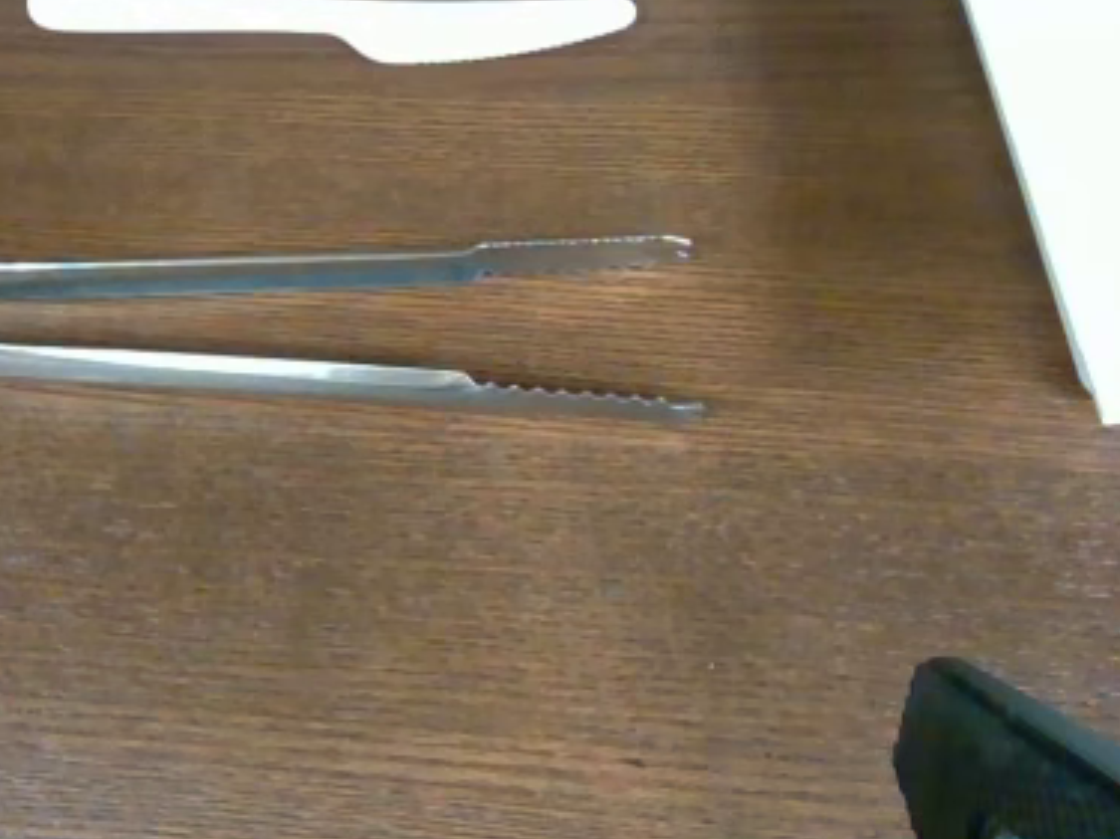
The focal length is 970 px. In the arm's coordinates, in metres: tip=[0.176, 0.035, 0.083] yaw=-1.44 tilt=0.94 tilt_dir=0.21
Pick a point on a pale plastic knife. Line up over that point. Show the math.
Pale plastic knife: pixel (91, 1)
Going straight down, the gripper lands at: (493, 789)
Offset right in the image ≈ -0.117 m
Offset up in the image ≈ 0.214 m
Image right, in the arm's axes = (cos(yaw), sin(yaw)) = (cos(-1.44), sin(-1.44)) = (0.130, -0.991)
Image up, in the arm's axes = (-sin(yaw), cos(yaw)) = (0.991, 0.130)
Move = offset right × image right + offset up × image up = -0.117 × (0.130, -0.991) + 0.214 × (0.991, 0.130) = (0.197, 0.144) m
Goal = tip + move = (0.176, 0.035) + (0.197, 0.144) = (0.373, 0.179) m
Length of the move = √(0.197² + 0.144²) = 0.244 m
Lined up to begin with (within 0.02 m)? 0.244 ≥ 0.02, so no
